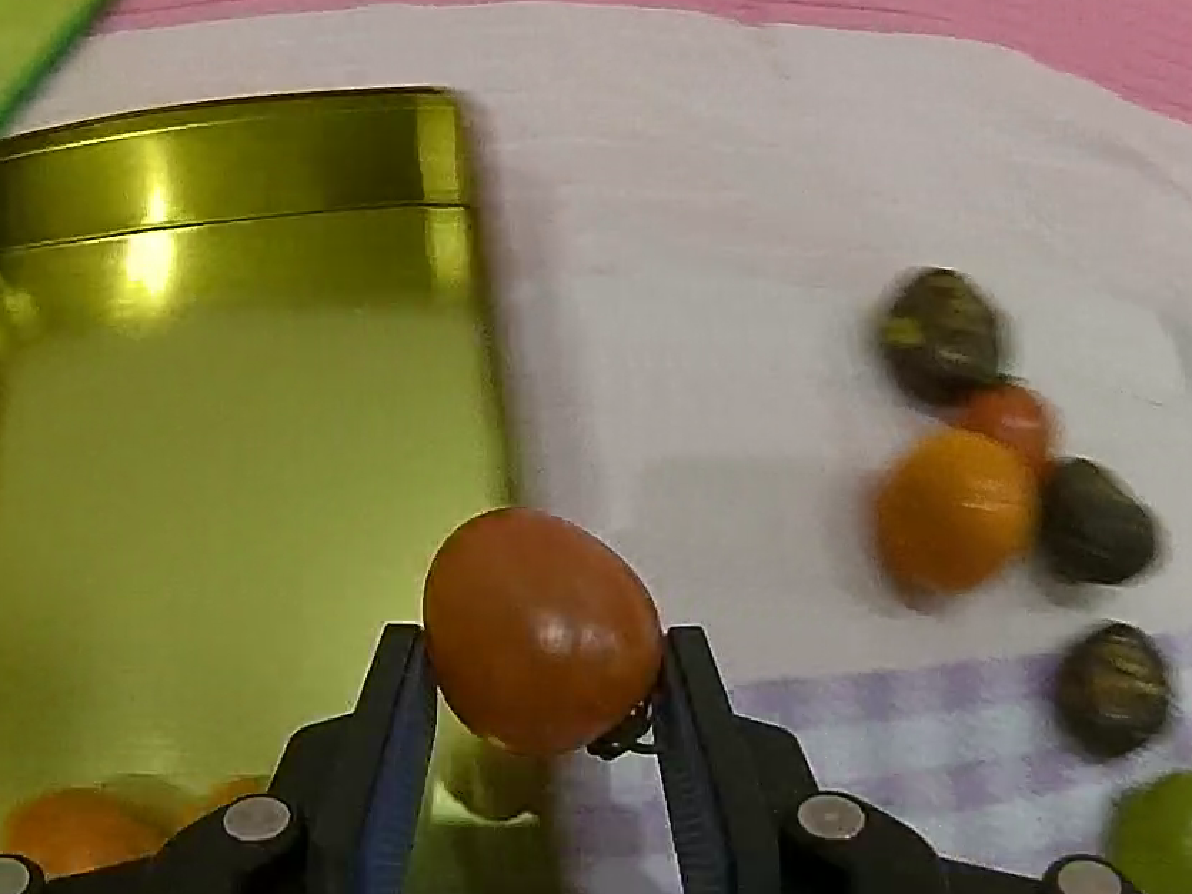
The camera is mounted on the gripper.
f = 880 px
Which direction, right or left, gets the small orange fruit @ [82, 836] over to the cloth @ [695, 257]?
right
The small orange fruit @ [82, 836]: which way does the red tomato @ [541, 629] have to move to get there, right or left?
left
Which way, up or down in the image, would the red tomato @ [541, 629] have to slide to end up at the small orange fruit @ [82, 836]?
down
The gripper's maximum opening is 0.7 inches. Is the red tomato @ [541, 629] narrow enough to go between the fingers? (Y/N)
N
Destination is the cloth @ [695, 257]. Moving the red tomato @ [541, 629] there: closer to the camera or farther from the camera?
farther
